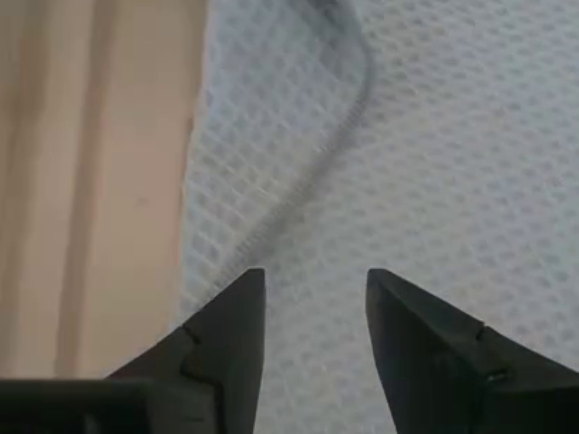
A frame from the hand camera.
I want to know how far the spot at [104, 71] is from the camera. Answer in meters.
0.186 m
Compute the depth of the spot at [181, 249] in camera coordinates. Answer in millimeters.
175 mm
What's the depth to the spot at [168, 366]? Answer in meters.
0.061 m
